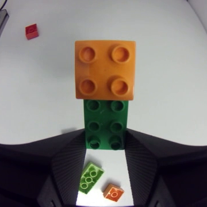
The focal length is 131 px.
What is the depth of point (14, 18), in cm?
27.1
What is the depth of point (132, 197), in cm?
23.2
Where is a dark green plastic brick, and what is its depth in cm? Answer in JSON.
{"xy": [105, 115], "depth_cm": 9.2}
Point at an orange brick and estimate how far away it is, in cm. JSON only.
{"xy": [104, 71], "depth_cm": 6.9}
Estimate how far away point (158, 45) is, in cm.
35.0
